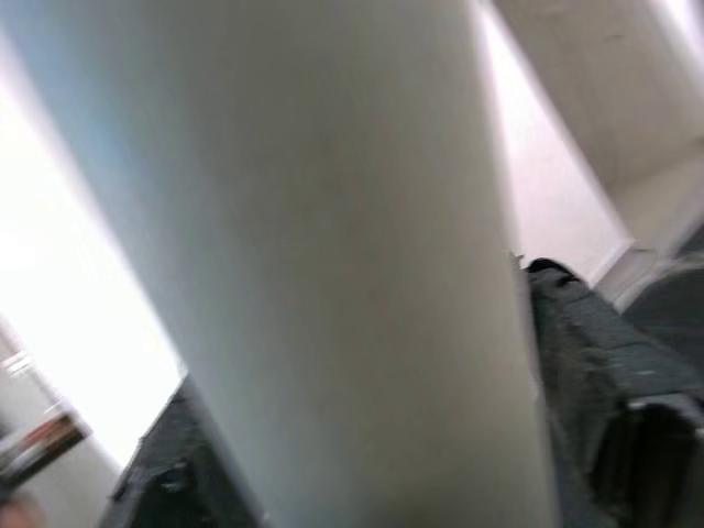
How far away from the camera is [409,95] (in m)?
0.047

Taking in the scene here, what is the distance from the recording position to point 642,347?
6.2 cm

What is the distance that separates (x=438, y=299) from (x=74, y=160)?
45 millimetres

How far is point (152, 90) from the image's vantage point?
0.042 m

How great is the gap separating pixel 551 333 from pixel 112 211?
6.6 centimetres

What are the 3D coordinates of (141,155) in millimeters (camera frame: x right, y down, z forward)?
(-21, -10, 45)

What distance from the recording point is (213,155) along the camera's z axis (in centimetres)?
4.4

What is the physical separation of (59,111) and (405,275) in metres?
0.042

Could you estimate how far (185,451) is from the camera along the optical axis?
61 mm

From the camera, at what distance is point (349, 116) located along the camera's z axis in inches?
1.76

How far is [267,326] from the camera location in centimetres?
5.1

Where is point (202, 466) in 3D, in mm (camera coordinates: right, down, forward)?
(-21, 29, 62)

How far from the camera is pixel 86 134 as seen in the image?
4.7 cm

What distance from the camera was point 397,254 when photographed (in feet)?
0.162

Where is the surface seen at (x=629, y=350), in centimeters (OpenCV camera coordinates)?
(3.8, 1.3, 6.1)

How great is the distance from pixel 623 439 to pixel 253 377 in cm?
4.8
